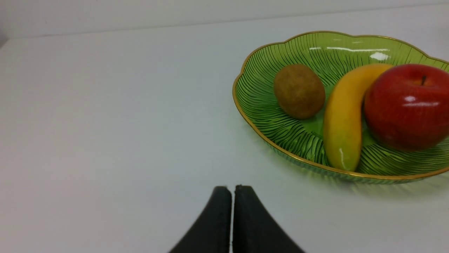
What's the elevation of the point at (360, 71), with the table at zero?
1.7 inches
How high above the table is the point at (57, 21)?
0.9 inches
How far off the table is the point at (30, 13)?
1.6 inches
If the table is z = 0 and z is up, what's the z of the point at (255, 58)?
1.8 inches
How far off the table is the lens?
9.3 inches
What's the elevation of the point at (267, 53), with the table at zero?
1.7 inches
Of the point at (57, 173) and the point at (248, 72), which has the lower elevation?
The point at (57, 173)
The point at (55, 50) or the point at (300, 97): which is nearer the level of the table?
The point at (55, 50)
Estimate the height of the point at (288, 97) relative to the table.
1.4 inches
